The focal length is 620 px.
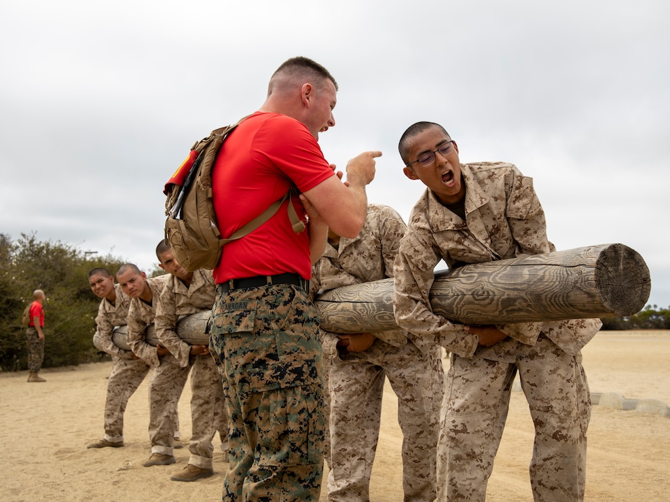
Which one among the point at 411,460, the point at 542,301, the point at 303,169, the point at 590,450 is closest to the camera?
the point at 303,169

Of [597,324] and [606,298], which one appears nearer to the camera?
[606,298]

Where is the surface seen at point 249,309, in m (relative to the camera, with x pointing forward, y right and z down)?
(2.45, -0.34, 0.23)

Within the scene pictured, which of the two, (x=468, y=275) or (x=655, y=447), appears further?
(x=655, y=447)

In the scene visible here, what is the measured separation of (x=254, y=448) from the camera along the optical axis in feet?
8.19

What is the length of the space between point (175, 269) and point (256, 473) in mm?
4636

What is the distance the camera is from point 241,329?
2427mm

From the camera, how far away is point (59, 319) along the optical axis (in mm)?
20811

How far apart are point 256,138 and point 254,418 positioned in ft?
3.73

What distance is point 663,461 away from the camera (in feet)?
20.4

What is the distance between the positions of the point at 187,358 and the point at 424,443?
10.3 ft

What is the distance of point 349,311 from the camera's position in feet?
14.6

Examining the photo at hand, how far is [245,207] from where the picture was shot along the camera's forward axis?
2560 mm

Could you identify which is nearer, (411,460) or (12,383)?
(411,460)

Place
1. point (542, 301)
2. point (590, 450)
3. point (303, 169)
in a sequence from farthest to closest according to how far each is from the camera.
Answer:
point (590, 450), point (542, 301), point (303, 169)

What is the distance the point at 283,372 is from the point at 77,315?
21.5 metres

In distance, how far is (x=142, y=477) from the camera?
6.36 metres

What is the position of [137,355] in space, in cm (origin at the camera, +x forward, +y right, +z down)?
(756, -242, 128)

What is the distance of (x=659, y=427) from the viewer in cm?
810

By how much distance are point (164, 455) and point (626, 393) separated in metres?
8.96

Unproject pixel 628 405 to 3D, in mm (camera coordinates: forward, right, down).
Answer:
(9555, 4495, 2362)

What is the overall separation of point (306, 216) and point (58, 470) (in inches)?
220

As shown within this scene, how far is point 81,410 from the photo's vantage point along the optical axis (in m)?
11.7
